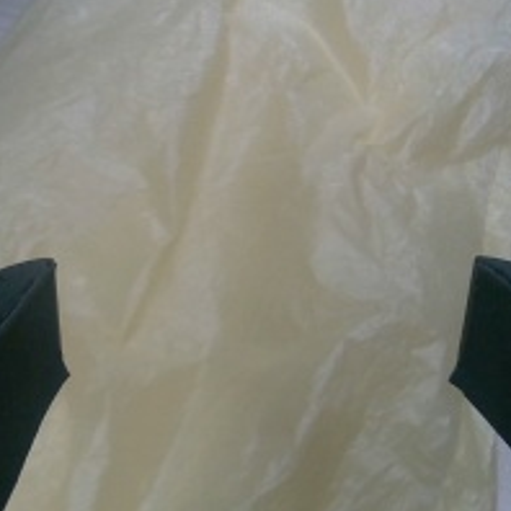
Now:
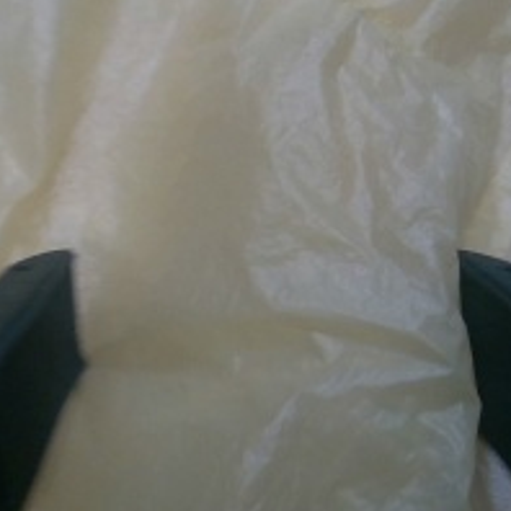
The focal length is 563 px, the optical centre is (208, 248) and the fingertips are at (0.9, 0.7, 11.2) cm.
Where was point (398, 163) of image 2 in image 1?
[394, 225]
